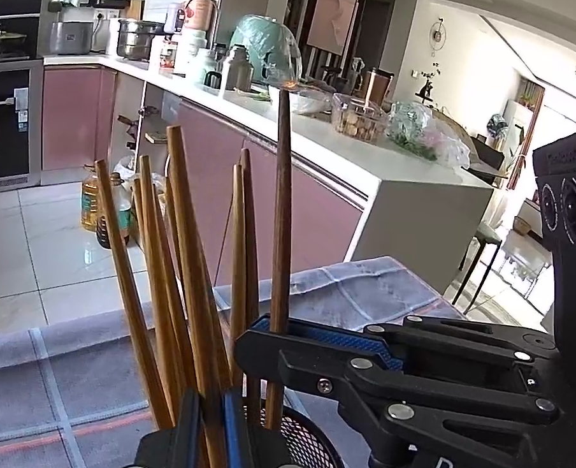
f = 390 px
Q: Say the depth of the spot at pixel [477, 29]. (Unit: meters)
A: Roughly 4.626m
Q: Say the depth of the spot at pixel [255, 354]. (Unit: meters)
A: Roughly 0.139m
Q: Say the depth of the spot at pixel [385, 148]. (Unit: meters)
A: Roughly 0.974m
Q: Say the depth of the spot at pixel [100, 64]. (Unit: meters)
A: Roughly 1.886m
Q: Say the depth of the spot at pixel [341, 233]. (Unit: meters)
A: Roughly 0.768m
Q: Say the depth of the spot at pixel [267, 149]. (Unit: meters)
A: Roughly 0.917m
